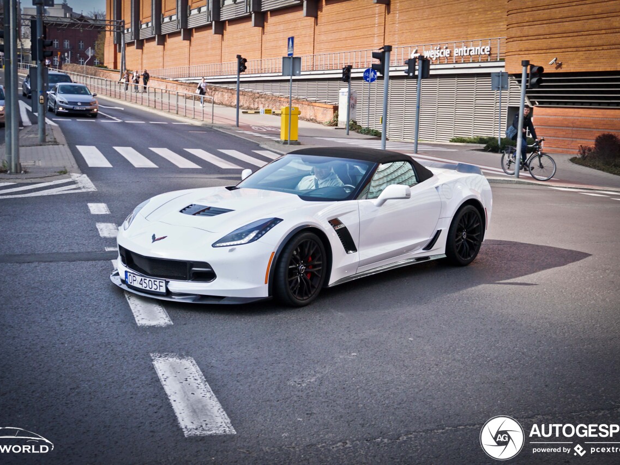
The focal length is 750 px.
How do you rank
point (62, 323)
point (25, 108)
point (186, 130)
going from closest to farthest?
1. point (62, 323)
2. point (186, 130)
3. point (25, 108)

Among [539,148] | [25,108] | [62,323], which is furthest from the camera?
[25,108]

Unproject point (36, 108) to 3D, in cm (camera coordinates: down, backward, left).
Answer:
(-343, -2057, 759)

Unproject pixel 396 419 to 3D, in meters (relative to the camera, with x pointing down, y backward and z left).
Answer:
(1.00, -4.01, -0.47)

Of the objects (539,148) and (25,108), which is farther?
(25,108)

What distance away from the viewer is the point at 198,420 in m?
3.91

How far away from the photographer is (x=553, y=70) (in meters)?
29.7

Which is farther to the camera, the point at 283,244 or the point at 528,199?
the point at 528,199

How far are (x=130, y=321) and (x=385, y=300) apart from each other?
2247mm

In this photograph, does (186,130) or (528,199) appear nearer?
(528,199)

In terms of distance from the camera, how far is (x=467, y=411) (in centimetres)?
415

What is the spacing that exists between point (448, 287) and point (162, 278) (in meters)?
2.79

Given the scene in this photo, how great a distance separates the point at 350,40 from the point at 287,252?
4347 centimetres

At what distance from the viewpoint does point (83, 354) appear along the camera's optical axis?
15.9 feet

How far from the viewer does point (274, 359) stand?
4.91m

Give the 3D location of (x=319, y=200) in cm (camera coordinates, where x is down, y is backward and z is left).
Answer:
(-28, -667, -9)

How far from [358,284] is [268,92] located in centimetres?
5061

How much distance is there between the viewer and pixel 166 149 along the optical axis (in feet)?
75.0

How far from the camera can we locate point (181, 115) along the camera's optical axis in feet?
133

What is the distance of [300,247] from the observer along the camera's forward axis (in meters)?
6.17

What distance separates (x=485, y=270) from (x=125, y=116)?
1256 inches

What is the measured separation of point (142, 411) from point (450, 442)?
1.63m

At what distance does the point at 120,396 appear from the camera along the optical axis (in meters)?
4.18
